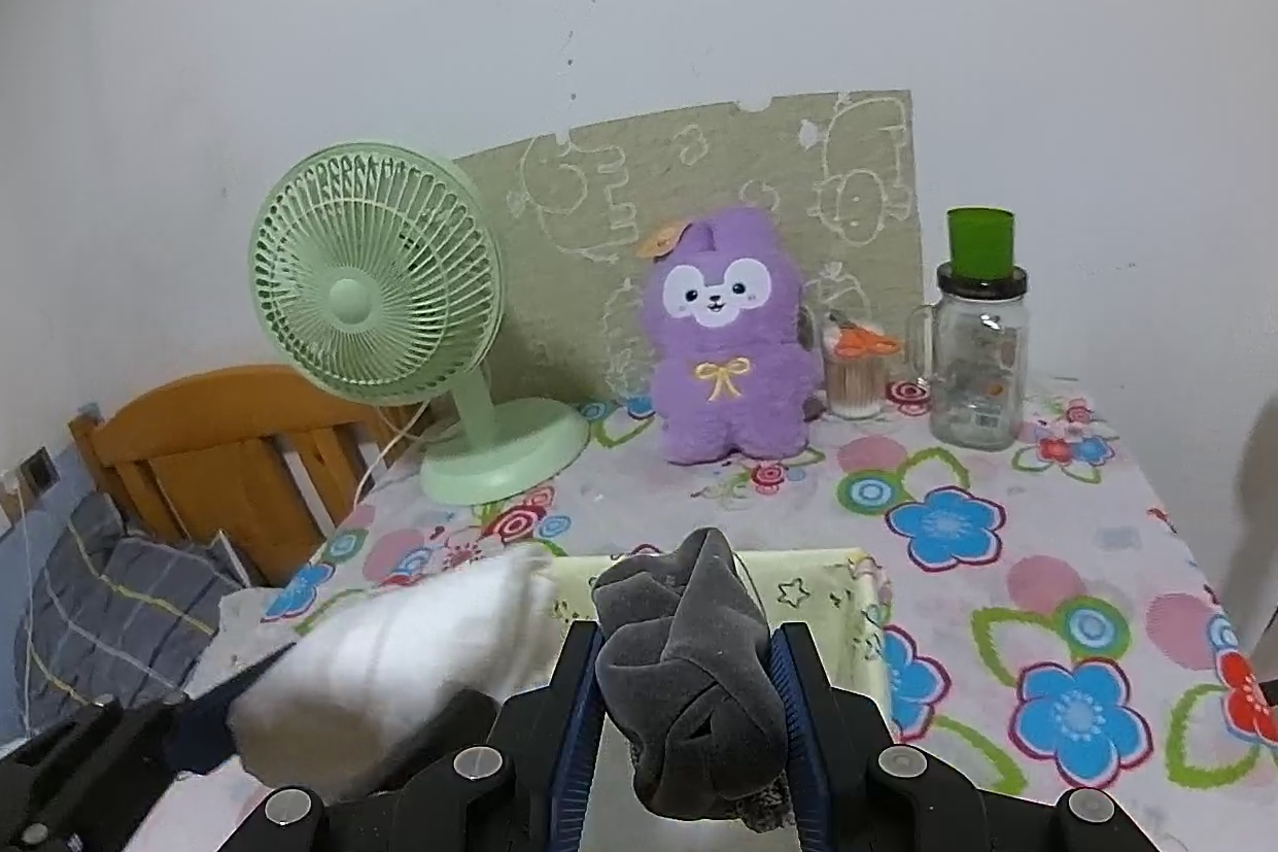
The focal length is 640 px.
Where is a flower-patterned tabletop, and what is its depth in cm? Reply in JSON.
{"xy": [1052, 601], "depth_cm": 33.0}
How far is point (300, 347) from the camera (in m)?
0.431
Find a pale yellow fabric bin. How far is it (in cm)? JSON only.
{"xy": [857, 601], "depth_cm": 24.1}
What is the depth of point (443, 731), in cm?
12.1
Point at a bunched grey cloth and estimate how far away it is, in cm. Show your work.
Pixel: (687, 683)
Edges: (604, 702), (769, 673)
Size in the image = √((769 − 604)² + (702 − 673)²) = 168 px
Real size ≈ 2.8 cm
Distance = focal length × real size ÷ size in the image = 640 × 2.8 ÷ 168 = 10.7 cm
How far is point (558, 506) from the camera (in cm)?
51.1
